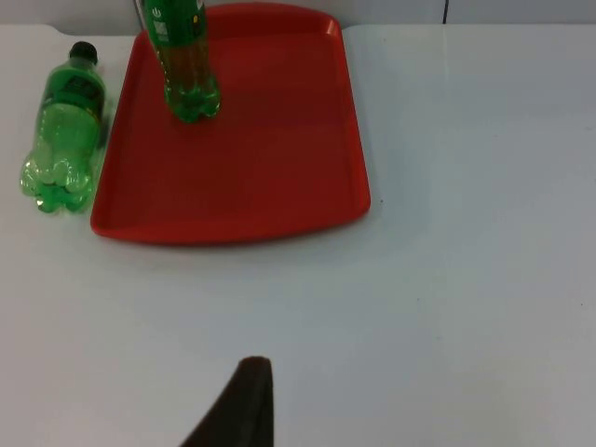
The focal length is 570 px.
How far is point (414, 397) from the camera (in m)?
0.40
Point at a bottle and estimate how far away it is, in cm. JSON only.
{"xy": [57, 174], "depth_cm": 51.4}
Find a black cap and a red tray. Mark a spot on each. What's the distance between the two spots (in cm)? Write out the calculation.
Black cap: at (84, 50), depth ≈ 65.1 cm
Red tray: at (267, 169), depth ≈ 55.9 cm
Gap in the image plane ≈ 25.8 cm
Depth gap = 65.1 − 55.9 = 9.2 cm
Straight-line distance = √(gap in the image plane² + depth gap²) = √(25.8² + 9.2²) = 27.4 cm
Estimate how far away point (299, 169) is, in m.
0.56
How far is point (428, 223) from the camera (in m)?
0.51
